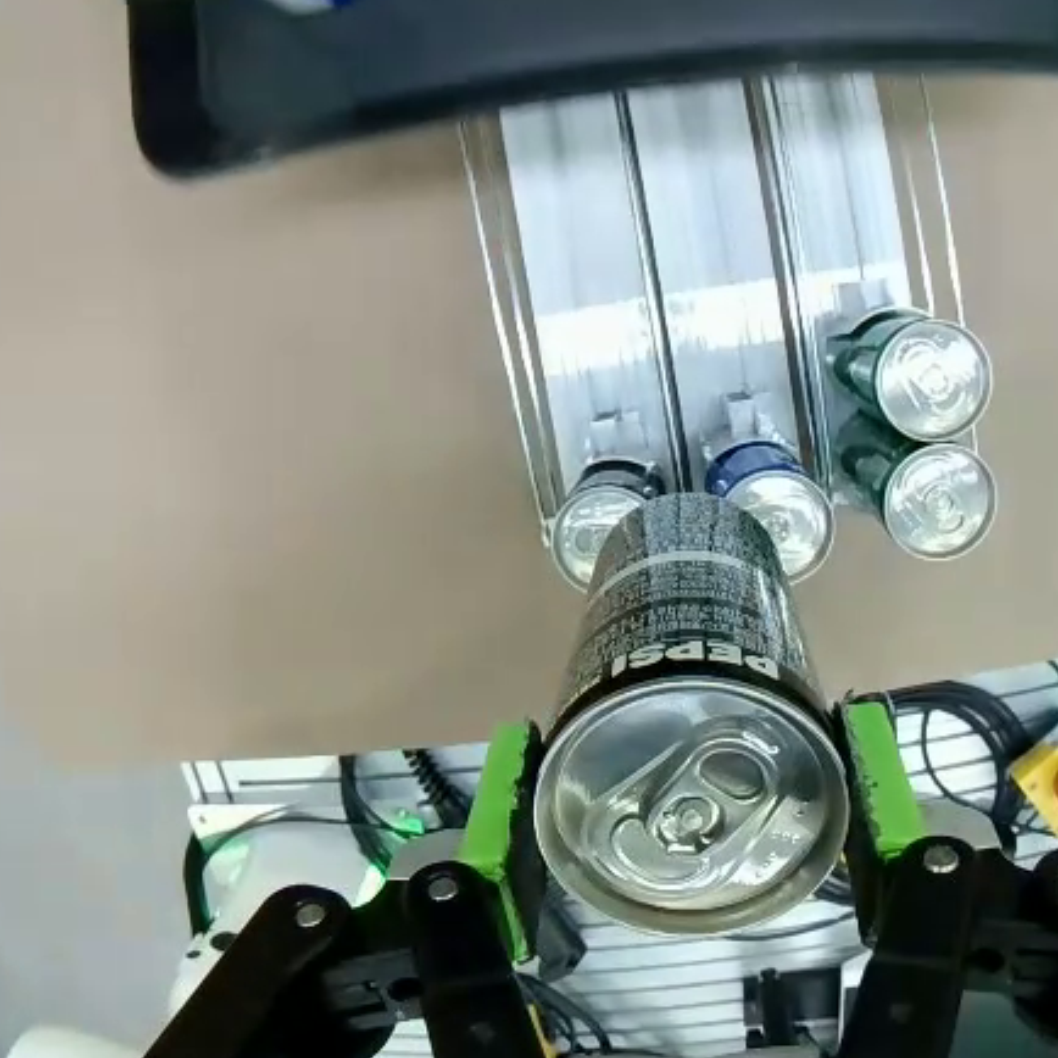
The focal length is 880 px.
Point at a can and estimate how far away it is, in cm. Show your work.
Pixel: (930, 493)
Edges: (895, 541), (925, 443)
Size in the image = sqrt((925 - 895)**2 + (541 - 443)**2) = 102 px
True size ~ 4.5 cm
Distance from the camera = focal length * true size / size in the image = 880 * 4.5 / 102 = 38.8 cm
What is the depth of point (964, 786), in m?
0.725
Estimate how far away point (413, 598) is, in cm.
54.2
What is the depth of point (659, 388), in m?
0.492
